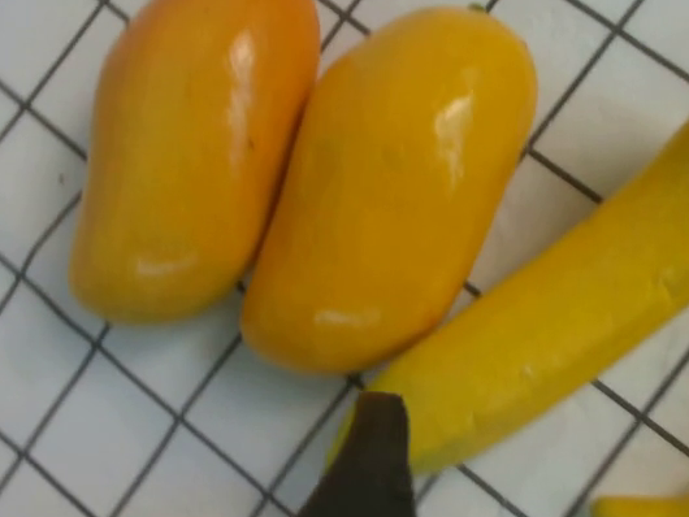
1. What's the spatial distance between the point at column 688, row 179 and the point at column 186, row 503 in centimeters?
18.8
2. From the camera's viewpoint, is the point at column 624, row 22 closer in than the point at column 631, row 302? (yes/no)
no
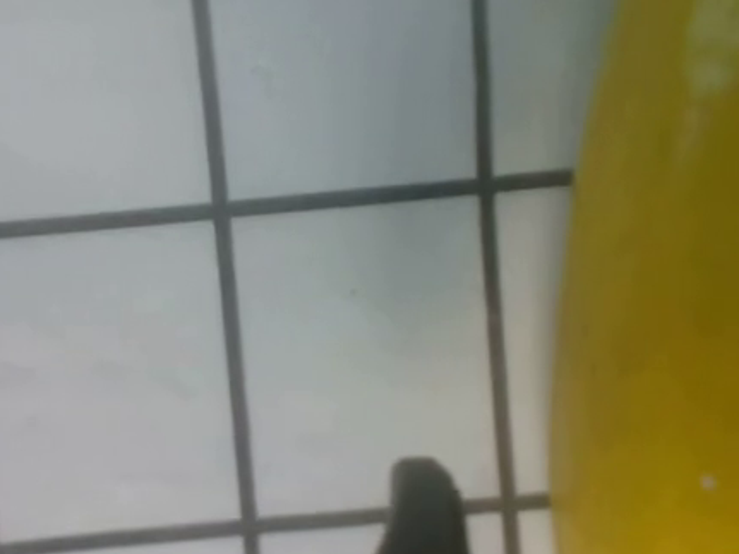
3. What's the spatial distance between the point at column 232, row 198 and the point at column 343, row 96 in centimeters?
2.3
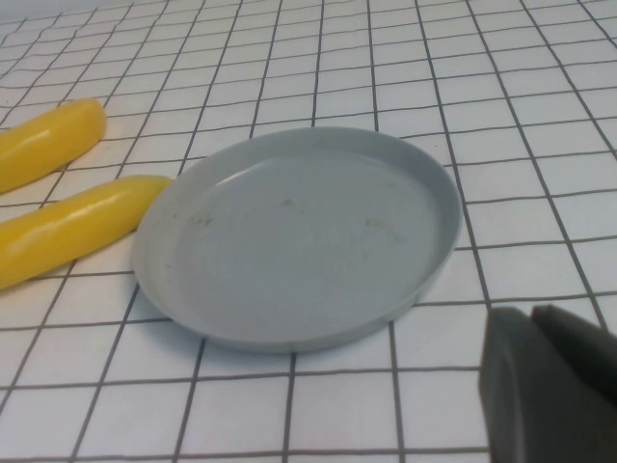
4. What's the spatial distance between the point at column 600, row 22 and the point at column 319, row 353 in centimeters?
42.8
